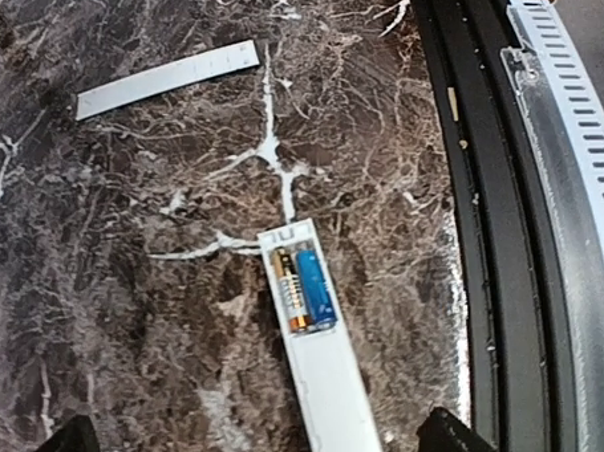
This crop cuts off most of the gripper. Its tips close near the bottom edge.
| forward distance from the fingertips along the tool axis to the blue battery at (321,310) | 4 in. |
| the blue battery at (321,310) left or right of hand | Right. |
